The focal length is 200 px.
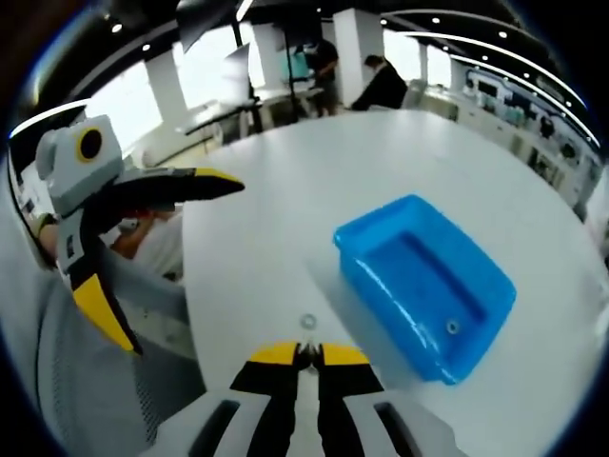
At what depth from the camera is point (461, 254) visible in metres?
0.169

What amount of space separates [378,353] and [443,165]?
0.430m

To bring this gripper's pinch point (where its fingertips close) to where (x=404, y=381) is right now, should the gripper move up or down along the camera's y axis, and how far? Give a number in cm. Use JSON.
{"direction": "down", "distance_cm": 5.9}

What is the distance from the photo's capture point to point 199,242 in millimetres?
281

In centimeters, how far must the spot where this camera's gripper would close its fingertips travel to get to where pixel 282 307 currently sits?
7.9

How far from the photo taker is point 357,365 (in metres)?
0.074

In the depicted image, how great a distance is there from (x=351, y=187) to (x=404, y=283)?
19.0 cm

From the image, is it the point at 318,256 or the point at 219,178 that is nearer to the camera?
the point at 219,178

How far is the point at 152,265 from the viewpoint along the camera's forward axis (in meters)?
0.611

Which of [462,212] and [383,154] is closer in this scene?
[462,212]

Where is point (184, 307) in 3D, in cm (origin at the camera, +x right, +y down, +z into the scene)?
(-15.6, 7.9, 21.5)

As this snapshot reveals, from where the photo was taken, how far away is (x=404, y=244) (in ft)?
0.744

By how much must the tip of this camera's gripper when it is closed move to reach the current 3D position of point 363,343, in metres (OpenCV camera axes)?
(0.049, 0.028, 0.038)

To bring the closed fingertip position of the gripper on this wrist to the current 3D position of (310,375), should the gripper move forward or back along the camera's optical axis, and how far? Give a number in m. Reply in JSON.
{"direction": "forward", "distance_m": 0.025}

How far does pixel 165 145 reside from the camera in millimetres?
2758

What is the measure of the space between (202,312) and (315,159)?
1.188 feet

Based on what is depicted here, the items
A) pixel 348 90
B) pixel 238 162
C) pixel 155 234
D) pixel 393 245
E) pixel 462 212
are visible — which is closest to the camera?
pixel 393 245

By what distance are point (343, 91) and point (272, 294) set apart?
4.237m

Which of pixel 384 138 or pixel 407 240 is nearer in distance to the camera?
pixel 407 240

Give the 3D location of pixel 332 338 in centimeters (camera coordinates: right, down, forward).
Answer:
(2.4, 8.7, 17.2)

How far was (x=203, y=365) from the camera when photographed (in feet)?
0.527

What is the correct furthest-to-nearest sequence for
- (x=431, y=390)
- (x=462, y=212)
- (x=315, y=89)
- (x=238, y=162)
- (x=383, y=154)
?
(x=315, y=89), (x=238, y=162), (x=383, y=154), (x=462, y=212), (x=431, y=390)

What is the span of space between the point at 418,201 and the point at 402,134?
0.433 metres

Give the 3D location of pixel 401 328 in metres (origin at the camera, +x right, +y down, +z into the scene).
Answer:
(0.075, 0.067, 0.138)

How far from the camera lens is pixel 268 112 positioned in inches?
86.73

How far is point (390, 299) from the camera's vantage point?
0.450 ft

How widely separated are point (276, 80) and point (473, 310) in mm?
4138
